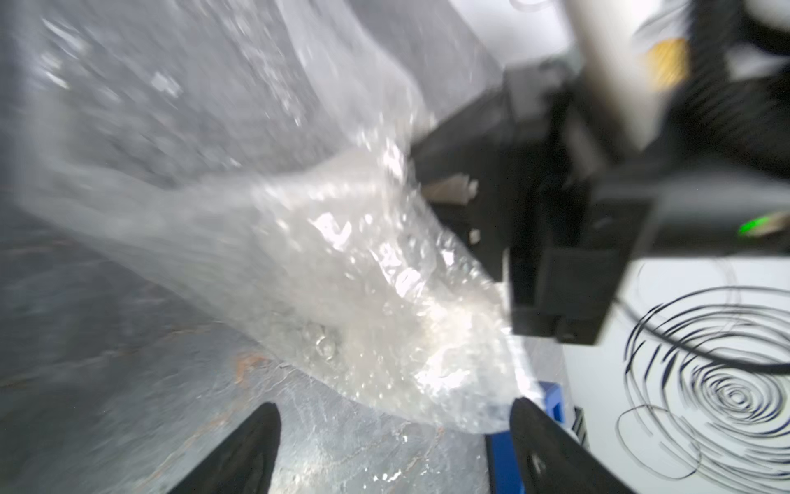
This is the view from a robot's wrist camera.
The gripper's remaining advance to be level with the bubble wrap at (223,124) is 10 centimeters.
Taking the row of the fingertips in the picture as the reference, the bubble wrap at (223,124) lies above it.
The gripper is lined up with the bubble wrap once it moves 9 centimeters left and 8 centimeters up.
